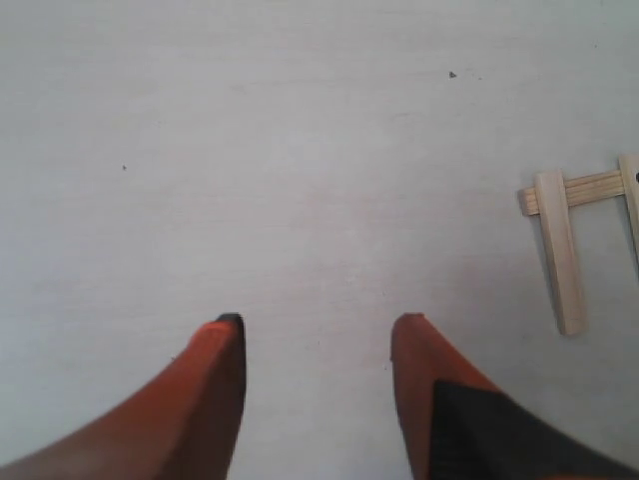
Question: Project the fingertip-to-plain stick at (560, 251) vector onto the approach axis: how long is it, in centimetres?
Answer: Approximately 20 cm.

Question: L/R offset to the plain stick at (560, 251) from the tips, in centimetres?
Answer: Right by 16 cm.

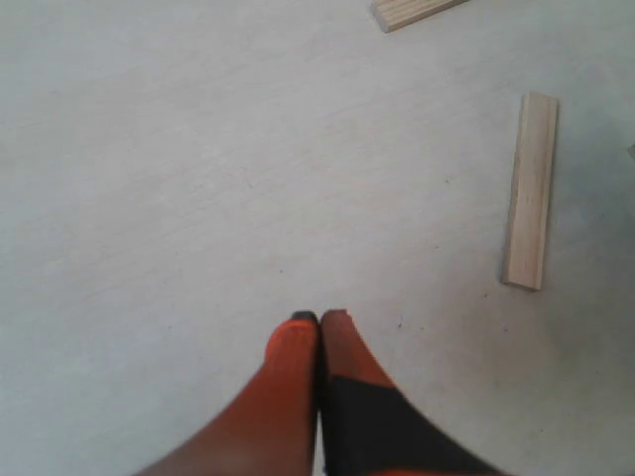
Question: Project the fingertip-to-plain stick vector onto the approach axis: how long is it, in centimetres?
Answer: Approximately 13 cm.

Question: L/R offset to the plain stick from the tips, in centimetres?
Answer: Right by 10 cm.

